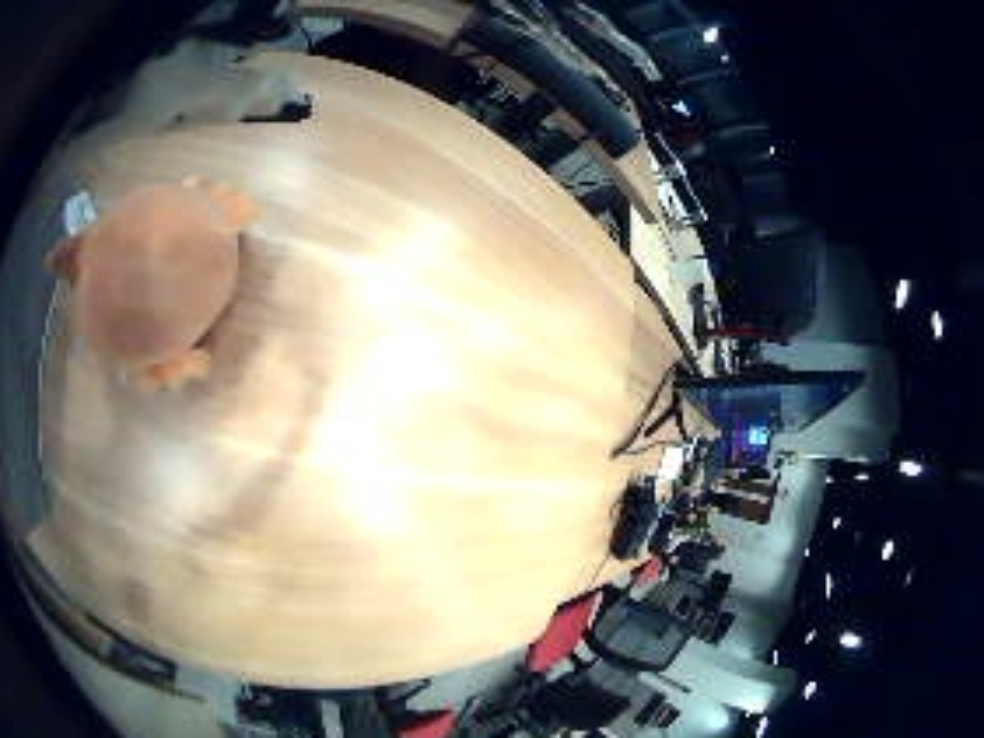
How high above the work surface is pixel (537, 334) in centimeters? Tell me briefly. It's 0.0cm up.
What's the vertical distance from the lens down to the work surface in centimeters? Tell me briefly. It's 21.6cm up.
